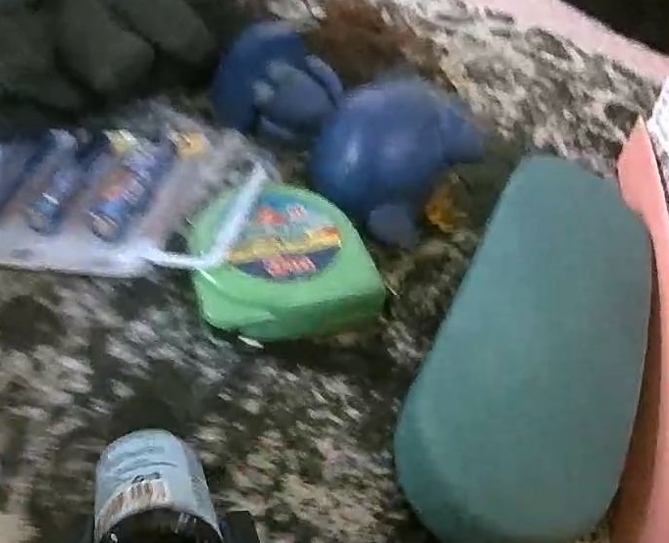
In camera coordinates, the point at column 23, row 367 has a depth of 16.2 centimetres.
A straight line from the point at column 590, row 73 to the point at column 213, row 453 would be 34.2 centimetres long.
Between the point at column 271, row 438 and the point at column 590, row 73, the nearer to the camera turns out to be the point at column 271, row 438.
